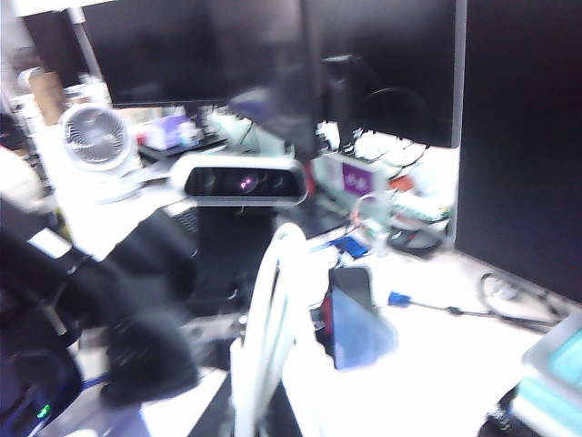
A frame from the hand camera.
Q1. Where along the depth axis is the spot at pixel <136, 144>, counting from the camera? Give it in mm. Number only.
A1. 1416

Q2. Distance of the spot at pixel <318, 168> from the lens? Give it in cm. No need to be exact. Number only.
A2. 108

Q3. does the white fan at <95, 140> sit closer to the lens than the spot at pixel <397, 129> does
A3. no

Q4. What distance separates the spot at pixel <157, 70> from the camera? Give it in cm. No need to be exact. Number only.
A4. 129

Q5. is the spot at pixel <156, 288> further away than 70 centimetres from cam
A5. no

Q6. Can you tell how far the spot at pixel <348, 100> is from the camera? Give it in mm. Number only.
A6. 994

